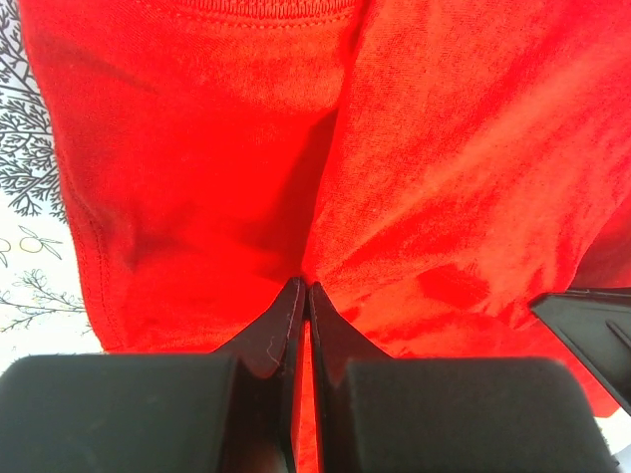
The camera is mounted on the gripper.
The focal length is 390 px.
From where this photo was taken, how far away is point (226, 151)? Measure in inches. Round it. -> around 5 inches
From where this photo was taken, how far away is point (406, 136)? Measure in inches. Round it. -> around 6 inches
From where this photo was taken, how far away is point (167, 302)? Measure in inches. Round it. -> around 6 inches
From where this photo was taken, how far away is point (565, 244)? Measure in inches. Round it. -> around 9 inches
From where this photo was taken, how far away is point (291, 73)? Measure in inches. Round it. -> around 5 inches
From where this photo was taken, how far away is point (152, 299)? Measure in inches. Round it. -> around 6 inches
